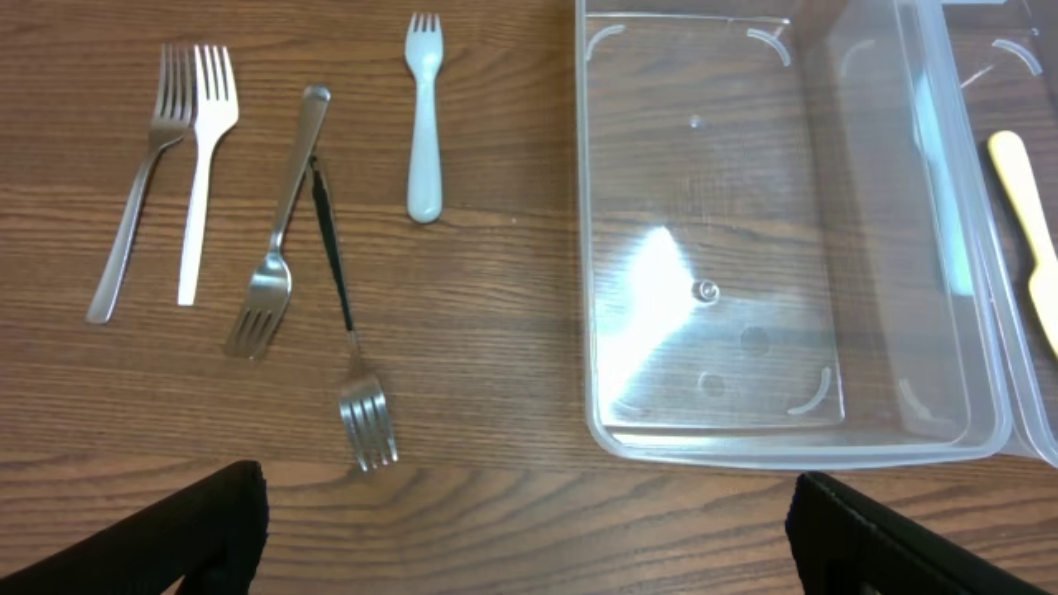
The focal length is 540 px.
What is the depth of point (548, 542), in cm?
30.1
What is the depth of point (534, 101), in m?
0.367
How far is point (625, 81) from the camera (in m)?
0.373
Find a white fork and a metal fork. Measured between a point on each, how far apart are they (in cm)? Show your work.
White fork: pixel (219, 99), depth ≈ 35.5 cm
Metal fork: pixel (174, 104), depth ≈ 35.3 cm
Difference in the image plane ≈ 2.9 cm
Depth difference = 35.5 − 35.3 = 0.2 cm
Distance = √(difference in the image plane² + depth difference²) = √(2.9² + 0.2²) = 2.9 cm
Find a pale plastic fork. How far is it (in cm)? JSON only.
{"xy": [424, 47], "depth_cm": 36.9}
